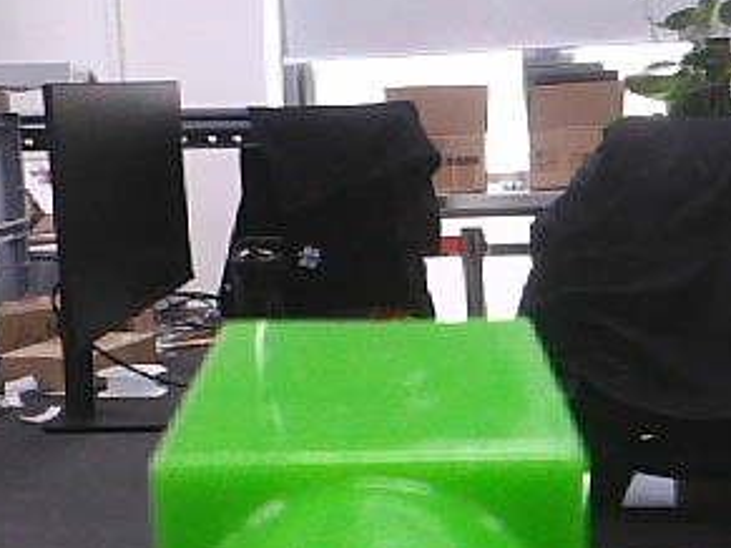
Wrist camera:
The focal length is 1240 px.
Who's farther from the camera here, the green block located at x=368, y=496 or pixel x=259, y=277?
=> Pixel x=259, y=277.
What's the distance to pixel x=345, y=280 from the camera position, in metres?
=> 2.38 m.
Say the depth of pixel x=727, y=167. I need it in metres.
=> 2.16 m.
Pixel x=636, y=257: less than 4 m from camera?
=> Yes.
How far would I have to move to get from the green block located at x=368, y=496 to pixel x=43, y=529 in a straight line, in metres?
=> 1.17 m.
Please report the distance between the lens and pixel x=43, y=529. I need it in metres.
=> 1.19 m.
